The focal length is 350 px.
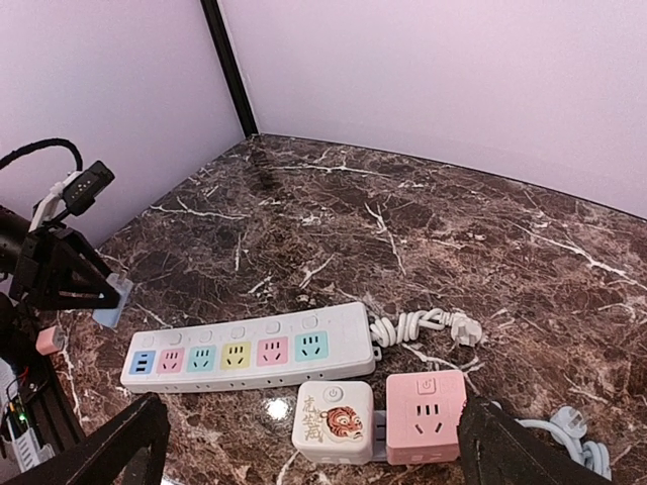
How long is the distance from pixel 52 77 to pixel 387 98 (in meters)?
0.68

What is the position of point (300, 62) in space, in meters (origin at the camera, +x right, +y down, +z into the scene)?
(-0.029, -0.400, 0.693)

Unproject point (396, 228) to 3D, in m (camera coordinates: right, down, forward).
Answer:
(0.121, -0.021, 0.497)

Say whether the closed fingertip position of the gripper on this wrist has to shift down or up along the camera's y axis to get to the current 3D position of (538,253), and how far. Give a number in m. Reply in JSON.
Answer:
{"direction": "up", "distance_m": 0.039}

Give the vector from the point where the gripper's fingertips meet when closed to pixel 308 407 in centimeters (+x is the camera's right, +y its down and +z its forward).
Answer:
(-0.4, 7.0, 14.5)

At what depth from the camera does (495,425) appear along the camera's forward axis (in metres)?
0.07

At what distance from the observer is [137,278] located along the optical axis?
1.777 ft

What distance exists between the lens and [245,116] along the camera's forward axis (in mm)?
912

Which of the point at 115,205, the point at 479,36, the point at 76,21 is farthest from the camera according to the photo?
the point at 115,205

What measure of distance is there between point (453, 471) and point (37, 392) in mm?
556

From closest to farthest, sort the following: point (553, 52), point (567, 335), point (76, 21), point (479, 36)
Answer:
point (567, 335) → point (553, 52) → point (479, 36) → point (76, 21)

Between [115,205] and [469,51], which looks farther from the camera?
[115,205]

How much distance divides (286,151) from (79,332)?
57.3 centimetres

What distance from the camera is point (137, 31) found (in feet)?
2.00

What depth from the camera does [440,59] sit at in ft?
1.65

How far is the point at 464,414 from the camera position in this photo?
0.09 meters

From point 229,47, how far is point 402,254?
0.71m

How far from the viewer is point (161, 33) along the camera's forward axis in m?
0.66

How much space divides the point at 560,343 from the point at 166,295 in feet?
1.74

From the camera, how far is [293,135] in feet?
2.83

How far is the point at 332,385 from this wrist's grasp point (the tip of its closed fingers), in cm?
16.7

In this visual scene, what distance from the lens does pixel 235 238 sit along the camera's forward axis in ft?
1.85

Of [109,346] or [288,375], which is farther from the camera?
[109,346]

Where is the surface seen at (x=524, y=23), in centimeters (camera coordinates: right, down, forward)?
(31.0, -32.4, 37.5)

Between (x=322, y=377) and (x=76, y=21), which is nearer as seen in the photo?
(x=322, y=377)

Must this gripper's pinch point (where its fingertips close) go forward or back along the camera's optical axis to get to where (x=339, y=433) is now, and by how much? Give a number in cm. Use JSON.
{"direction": "forward", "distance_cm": 12.5}

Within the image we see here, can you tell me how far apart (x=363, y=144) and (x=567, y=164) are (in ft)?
1.41
